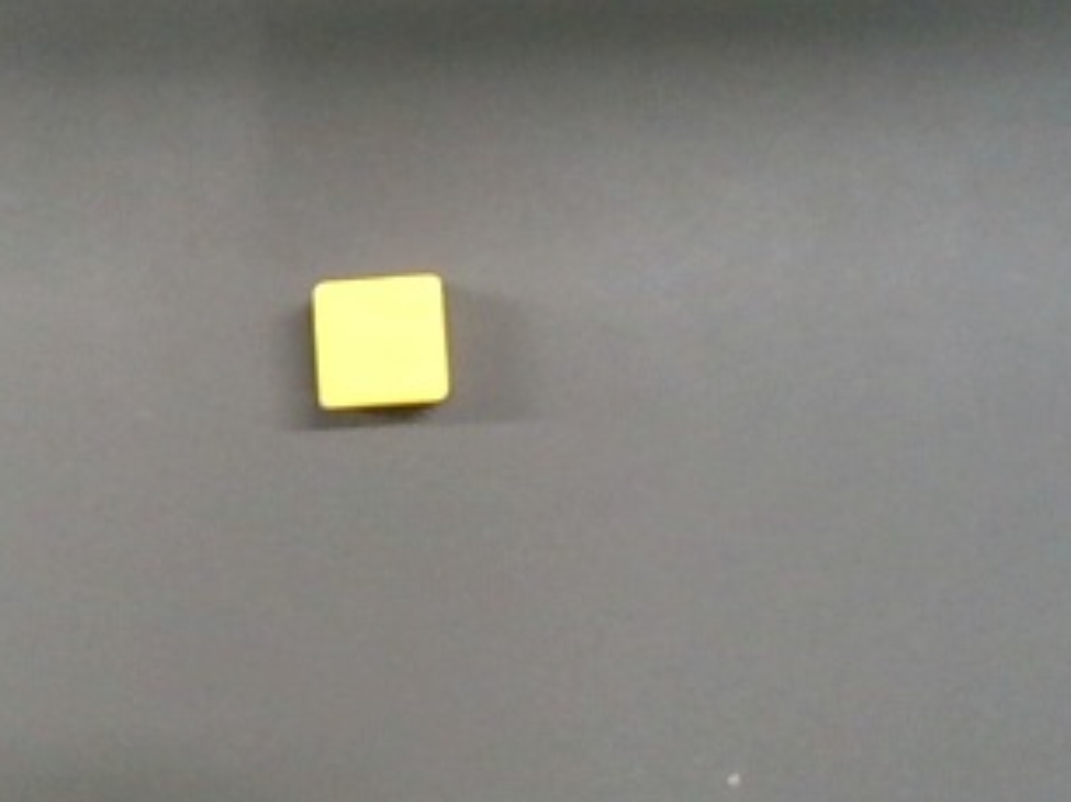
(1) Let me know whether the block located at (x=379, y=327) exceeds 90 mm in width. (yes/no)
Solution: No
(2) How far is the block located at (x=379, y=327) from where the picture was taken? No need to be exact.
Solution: 0.54 m
